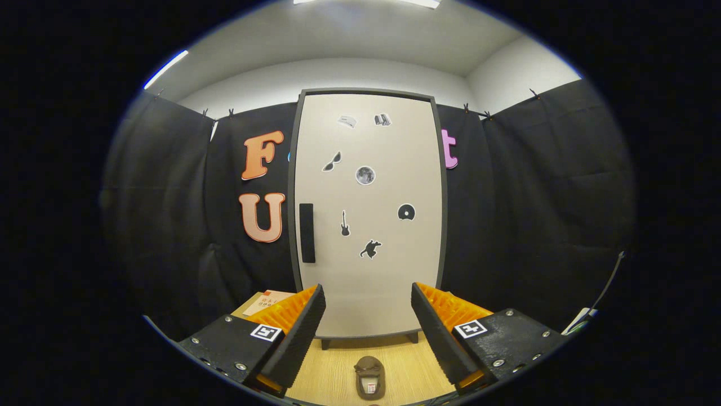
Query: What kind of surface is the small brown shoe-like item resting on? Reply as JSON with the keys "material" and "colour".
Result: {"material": "wood", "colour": "light brown"}
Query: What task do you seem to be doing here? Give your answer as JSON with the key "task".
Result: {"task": "putting a brown shoe away in a cabinet"}
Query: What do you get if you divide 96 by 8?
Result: Dividing 96 by 8 gives 12.
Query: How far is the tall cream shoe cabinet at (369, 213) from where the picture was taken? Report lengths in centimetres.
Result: about 40.3 cm
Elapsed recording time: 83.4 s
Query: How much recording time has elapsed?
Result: The elapsed recording time is 83.4 seconds.
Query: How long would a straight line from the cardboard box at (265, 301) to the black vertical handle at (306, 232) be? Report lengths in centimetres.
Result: about 53.7 cm
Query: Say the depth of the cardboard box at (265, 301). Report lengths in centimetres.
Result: about 60.1 cm
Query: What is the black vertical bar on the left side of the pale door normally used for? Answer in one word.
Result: Opening
